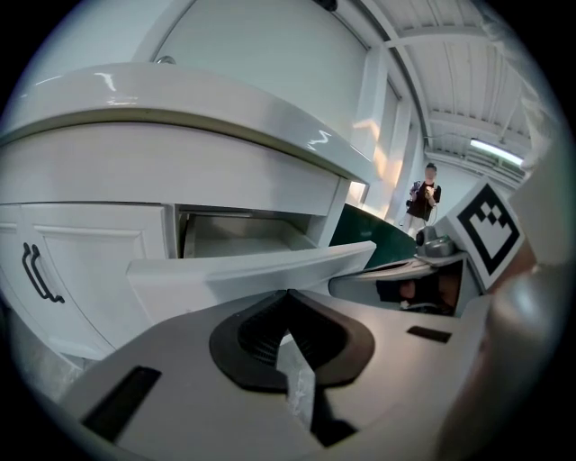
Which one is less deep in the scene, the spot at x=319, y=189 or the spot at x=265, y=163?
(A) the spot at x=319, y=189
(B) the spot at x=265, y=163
(B)
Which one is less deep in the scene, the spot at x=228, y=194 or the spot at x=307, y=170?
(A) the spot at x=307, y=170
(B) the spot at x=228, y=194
(B)
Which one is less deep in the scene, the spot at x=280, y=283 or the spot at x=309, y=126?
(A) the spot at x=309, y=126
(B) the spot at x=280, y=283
(B)
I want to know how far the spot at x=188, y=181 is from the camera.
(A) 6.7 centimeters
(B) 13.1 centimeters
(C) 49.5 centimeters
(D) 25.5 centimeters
(B)
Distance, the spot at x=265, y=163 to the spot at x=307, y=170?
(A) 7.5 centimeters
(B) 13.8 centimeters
(A)
